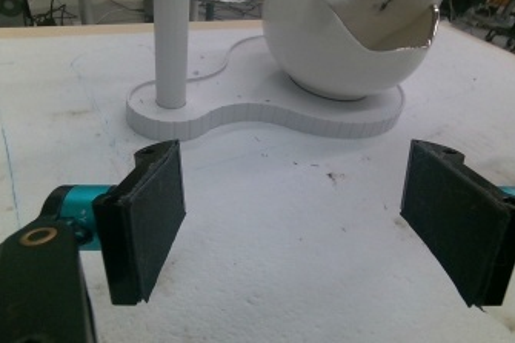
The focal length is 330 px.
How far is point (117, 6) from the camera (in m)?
2.051
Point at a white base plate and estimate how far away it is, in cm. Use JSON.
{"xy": [246, 93], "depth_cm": 26.0}
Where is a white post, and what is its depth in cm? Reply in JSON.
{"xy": [165, 62], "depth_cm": 20.9}
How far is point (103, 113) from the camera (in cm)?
23.1
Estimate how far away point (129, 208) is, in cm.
7.0
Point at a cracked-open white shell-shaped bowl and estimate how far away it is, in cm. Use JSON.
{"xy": [342, 69], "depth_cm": 23.4}
